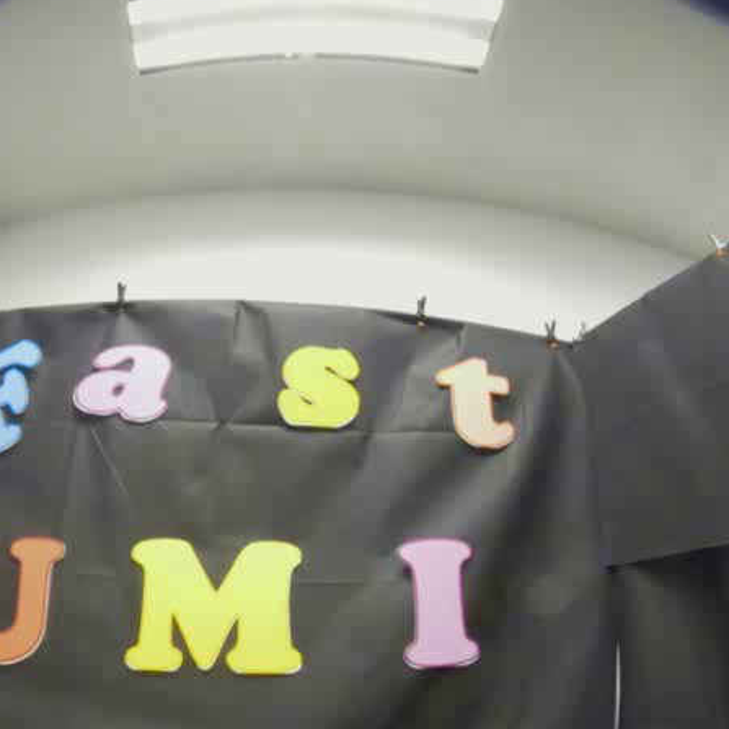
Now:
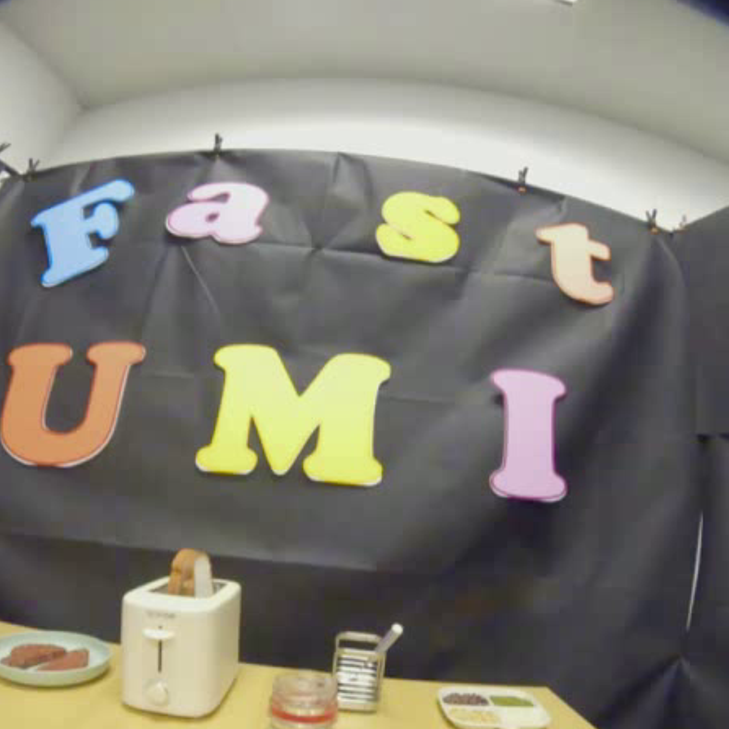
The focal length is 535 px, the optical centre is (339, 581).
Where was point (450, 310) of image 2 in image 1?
[355, 479]
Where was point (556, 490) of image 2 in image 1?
[469, 653]
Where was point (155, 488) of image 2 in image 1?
[91, 684]
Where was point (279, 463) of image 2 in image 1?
[204, 660]
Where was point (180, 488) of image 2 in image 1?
[114, 684]
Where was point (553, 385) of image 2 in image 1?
[459, 549]
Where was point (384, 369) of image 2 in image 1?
[294, 554]
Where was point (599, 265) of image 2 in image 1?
[499, 401]
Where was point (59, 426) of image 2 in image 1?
out of view
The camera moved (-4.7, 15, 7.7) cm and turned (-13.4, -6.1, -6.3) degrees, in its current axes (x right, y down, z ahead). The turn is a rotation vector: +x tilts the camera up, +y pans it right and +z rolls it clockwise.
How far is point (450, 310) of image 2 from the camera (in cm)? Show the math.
Match in image 1: (355, 479)
Lens distortion: too large to triangulate
Depth ≈ 95.3 cm
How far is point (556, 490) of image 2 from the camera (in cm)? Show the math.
Match in image 1: (469, 653)
Lens distortion: too large to triangulate
Depth ≈ 94.5 cm
